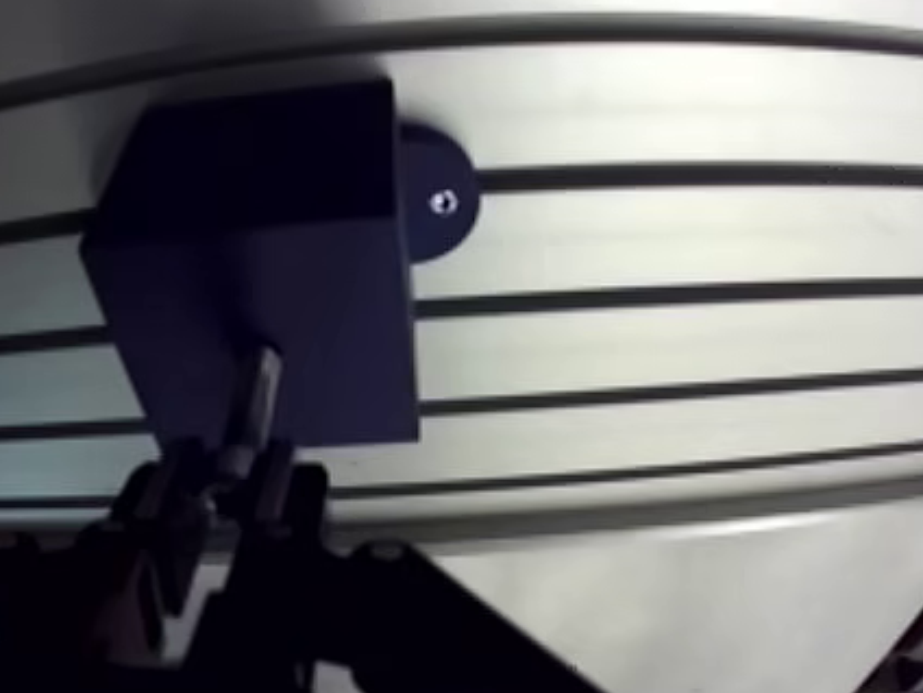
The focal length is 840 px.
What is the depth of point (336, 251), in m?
0.184
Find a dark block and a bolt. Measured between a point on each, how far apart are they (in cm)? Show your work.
Dark block: pixel (242, 245), depth ≈ 18.3 cm
Bolt: pixel (445, 199), depth ≈ 24.1 cm
Gap across the image ≈ 5.5 cm
Depth gap = 24.1 - 18.3 = 5.8 cm
Distance = √(gap across the image² + depth gap²) = √(5.5² + 5.8²) = 8.0 cm
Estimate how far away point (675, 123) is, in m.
0.232
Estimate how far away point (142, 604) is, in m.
0.130
